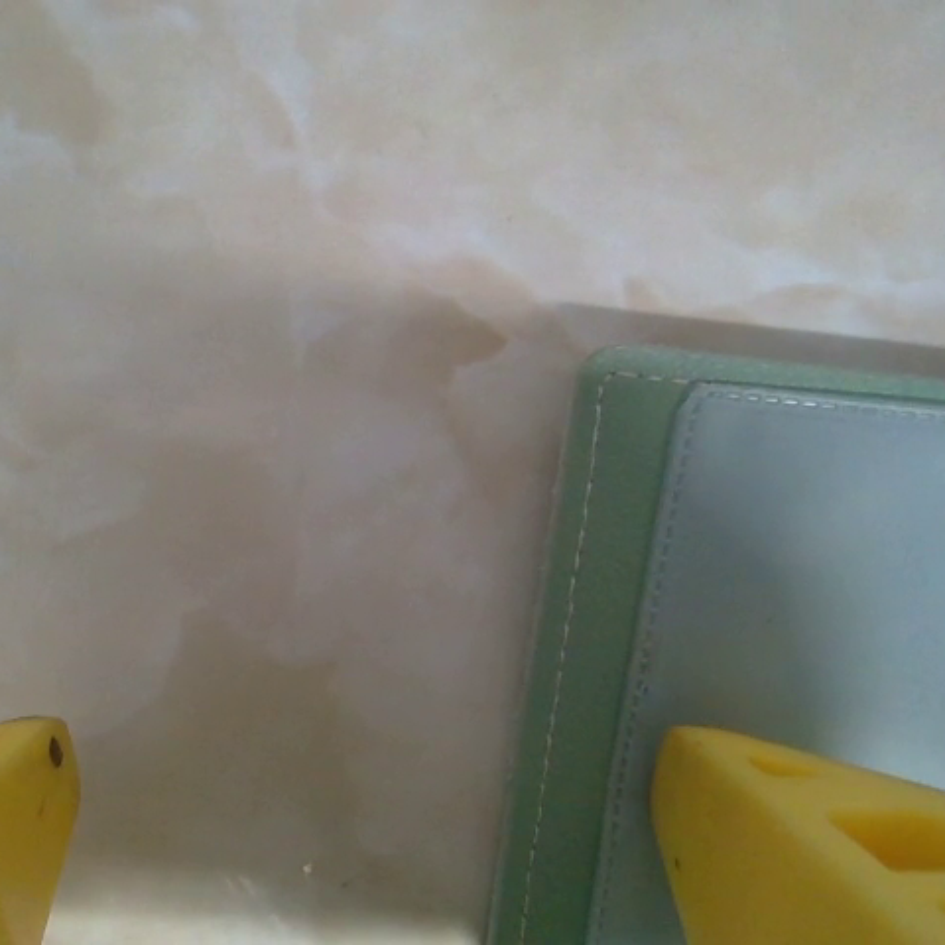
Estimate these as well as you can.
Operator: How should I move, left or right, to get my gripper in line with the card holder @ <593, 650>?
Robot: right
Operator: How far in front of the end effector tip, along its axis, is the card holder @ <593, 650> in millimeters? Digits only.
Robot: 7
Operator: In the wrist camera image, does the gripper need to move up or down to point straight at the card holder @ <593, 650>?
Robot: up
